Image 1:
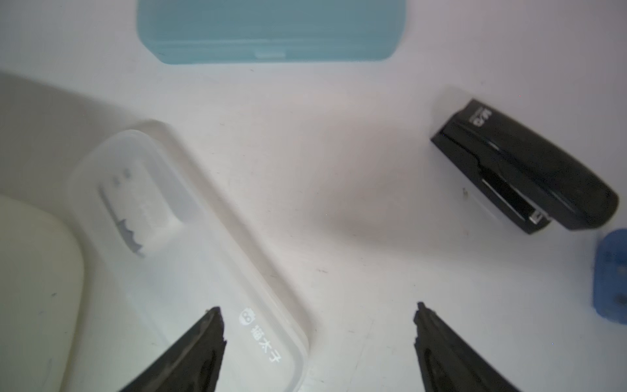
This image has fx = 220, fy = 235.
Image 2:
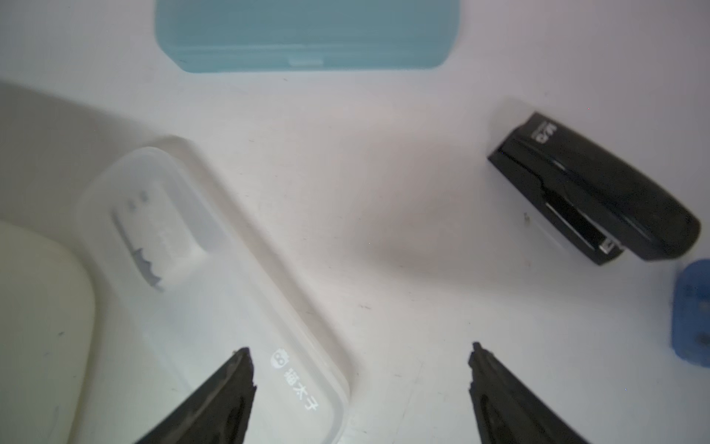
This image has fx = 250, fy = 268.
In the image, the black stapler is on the right.
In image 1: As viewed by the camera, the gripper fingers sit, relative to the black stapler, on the left.
